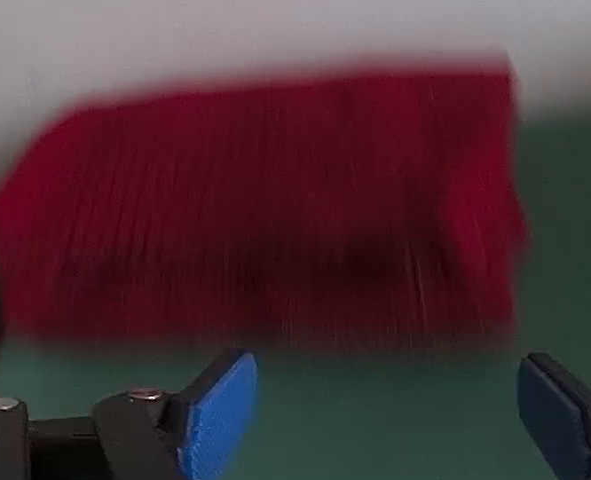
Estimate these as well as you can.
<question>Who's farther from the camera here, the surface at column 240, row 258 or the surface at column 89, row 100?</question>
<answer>the surface at column 89, row 100</answer>
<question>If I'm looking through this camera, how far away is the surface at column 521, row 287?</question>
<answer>29.2 cm</answer>
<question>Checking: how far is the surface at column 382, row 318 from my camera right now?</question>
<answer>26.9 cm</answer>
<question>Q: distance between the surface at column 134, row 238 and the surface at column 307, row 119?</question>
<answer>10.1 cm</answer>
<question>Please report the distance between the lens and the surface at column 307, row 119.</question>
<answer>32.3 cm</answer>
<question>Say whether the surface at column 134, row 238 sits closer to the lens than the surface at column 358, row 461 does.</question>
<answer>no</answer>
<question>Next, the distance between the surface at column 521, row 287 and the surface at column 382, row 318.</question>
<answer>7.1 cm</answer>
